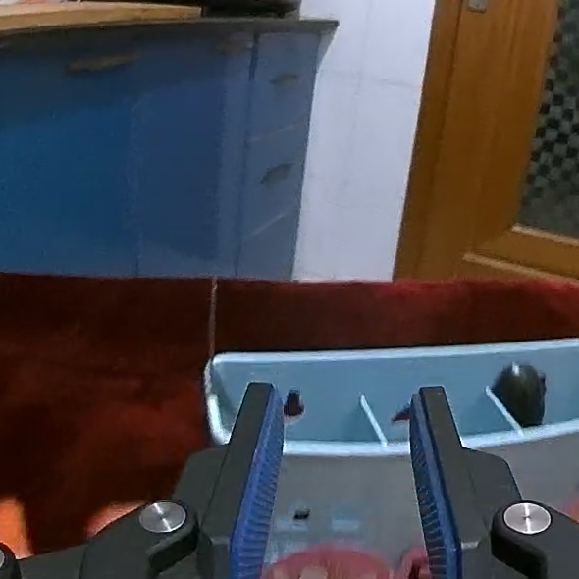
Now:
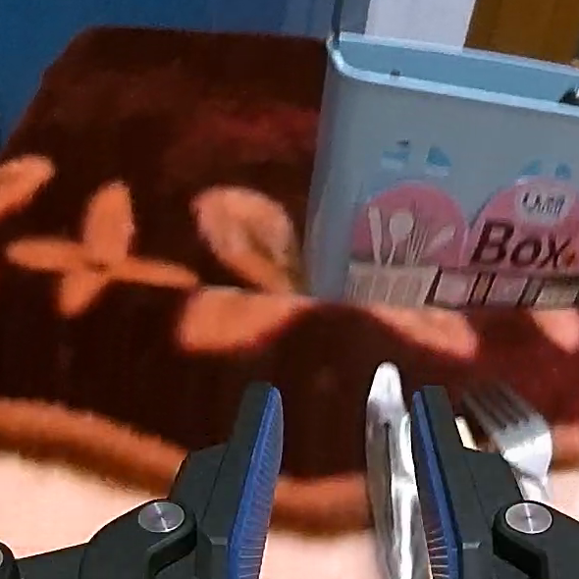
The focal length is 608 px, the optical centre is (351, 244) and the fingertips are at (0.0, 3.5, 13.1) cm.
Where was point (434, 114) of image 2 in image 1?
[336, 476]
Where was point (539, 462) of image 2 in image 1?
out of view
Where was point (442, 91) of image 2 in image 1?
[342, 452]
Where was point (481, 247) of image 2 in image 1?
out of view
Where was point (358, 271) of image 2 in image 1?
out of view
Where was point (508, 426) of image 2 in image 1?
out of view
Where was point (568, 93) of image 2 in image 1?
[504, 374]
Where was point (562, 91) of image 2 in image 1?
[497, 373]
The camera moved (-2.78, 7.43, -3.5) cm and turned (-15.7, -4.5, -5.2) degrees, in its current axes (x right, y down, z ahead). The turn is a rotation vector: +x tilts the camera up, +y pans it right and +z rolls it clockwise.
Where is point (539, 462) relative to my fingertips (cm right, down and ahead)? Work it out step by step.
Same point in image 1: out of view, so can't triangulate
Estimated depth ≈ 21.9 cm
Right of the camera ≈ 7.3 cm
Down from the camera ≈ 8.5 cm
From the fingertips = (right, down, depth) - fingertips = (7.3, 8.5, 21.9) - (0.0, 3.5, 13.1) = (7.3, 5.0, 8.8) cm
Would closing now pinch that exact spot? no
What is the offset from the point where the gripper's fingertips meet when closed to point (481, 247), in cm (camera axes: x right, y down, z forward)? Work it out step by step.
Same point in image 1: out of view, so can't triangulate
Estimated depth ≈ 27.9 cm
Right of the camera = (x - centre x) · depth / focal length = (481 - 351) · 27.9 / 608 = 6.0 cm
Down from the camera = (y - centre y) · depth / focal length = (247 - 244) · 27.9 / 608 = 0.1 cm
From the fingertips = (right, down, depth) - fingertips = (6.0, 0.1, 27.9) - (0.0, 3.5, 13.1) = (6.0, -3.4, 14.8) cm
Would closing now pinch that exact spot? no
